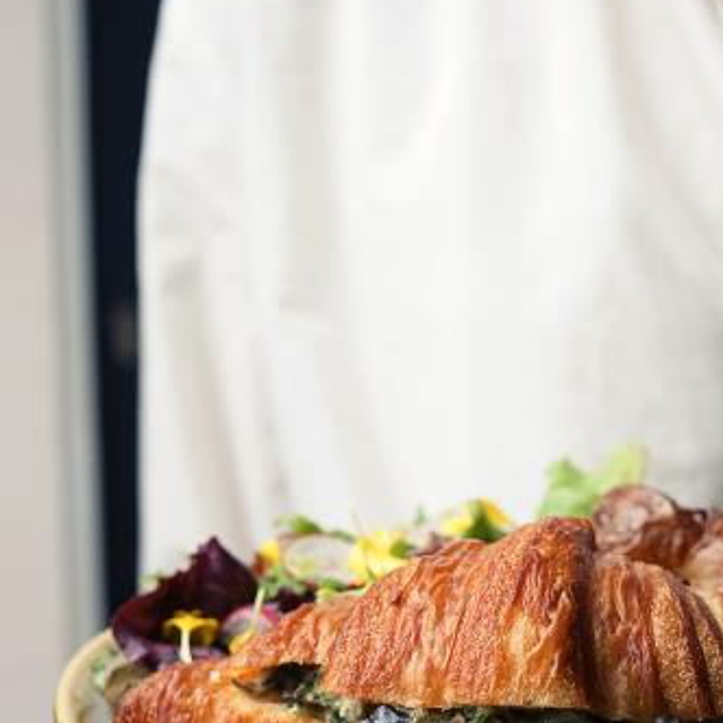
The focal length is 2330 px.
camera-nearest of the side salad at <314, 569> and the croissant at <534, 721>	the croissant
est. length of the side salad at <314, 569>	6 inches
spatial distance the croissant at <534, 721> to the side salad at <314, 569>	5 inches
